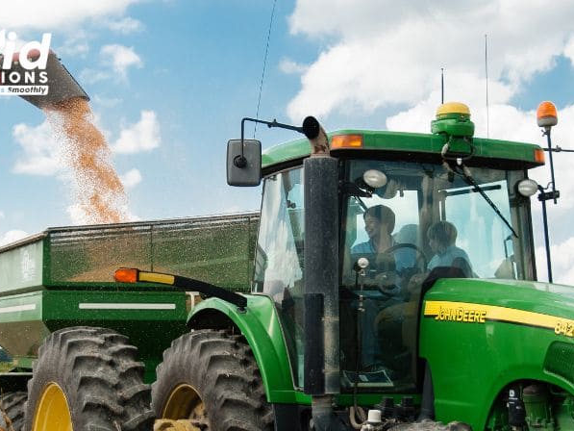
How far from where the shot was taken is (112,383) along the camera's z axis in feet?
19.4

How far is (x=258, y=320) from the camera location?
5.69 meters

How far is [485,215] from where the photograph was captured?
530 cm

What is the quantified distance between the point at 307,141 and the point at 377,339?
1218 millimetres

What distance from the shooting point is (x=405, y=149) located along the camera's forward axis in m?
5.06

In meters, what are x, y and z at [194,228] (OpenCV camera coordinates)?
(-0.88, 0.12, 8.69)

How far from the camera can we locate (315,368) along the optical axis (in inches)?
184

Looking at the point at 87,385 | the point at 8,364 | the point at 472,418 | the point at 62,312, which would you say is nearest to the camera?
the point at 472,418

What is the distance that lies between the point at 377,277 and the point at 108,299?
3.81 meters

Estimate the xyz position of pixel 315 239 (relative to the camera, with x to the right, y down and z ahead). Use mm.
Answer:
(147, 120, 4639)

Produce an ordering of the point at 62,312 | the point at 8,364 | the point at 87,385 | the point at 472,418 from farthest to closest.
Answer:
the point at 8,364
the point at 62,312
the point at 87,385
the point at 472,418

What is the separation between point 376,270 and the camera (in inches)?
194

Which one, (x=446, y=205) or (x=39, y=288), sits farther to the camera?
(x=39, y=288)

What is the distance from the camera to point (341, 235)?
4.91 meters

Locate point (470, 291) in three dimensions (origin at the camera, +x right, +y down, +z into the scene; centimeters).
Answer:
(97, 40, 480)

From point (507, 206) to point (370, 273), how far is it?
1031 millimetres

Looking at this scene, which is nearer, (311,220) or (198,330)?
(311,220)

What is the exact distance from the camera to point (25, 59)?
13.4 meters

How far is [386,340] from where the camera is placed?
16.3 ft

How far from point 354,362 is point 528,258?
131cm

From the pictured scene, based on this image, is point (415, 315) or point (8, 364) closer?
point (415, 315)

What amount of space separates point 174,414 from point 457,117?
2780 millimetres

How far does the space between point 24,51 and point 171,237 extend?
623 centimetres
